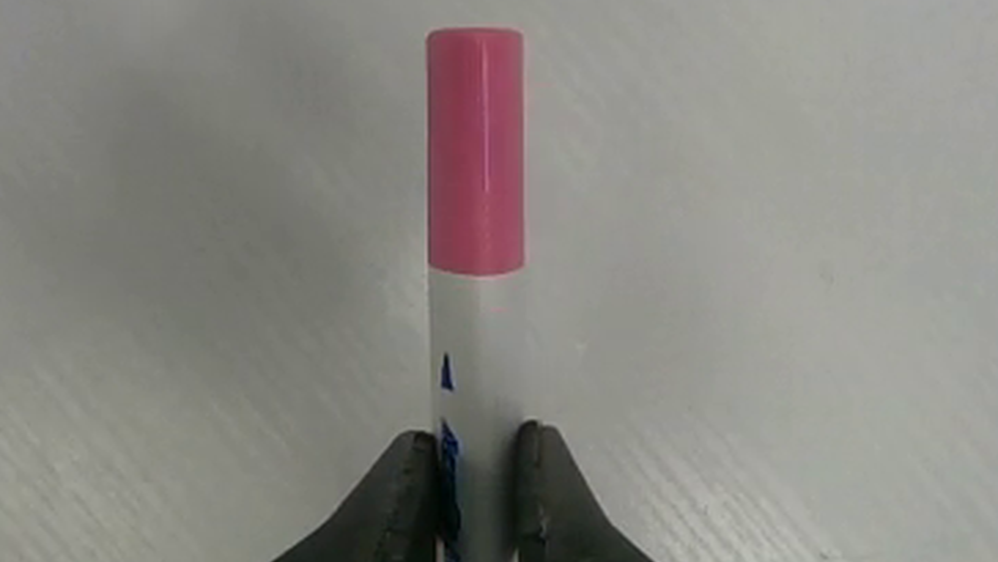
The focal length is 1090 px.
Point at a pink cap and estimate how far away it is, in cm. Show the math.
Location: (472, 67)
Edge pixels: (475, 28), (475, 272)
Size in the image = 272 - 28 = 244 px
Physical size ≈ 3.0 cm
Distance from the camera = focal length × physical size / size in the image = 1090 × 3.0 / 244 = 13.4 cm
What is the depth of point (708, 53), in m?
0.222
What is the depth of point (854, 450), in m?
0.218
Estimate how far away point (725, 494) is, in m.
0.216
